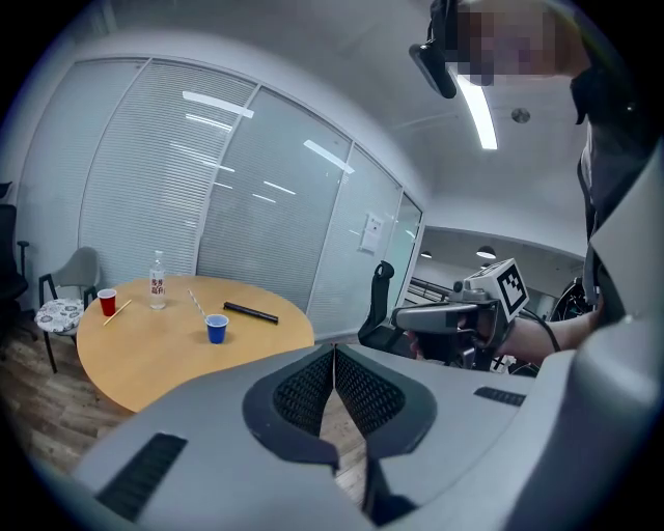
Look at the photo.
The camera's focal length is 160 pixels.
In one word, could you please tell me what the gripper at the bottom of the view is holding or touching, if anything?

Nothing

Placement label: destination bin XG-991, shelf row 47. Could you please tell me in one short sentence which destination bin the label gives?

The label gives the destination bin as XG-991.

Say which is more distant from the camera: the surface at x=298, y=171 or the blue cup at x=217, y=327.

the surface at x=298, y=171

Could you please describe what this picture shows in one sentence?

A fisheye view from a gripper shows a round wooden table with cups, a bottle and a few stick-like items in an office with glass partitions, while a person holding a device stands on the right.

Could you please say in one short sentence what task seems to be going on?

A person seems to be using hand-held gripper equipment near a table of objects, though the exact task isn't clear.

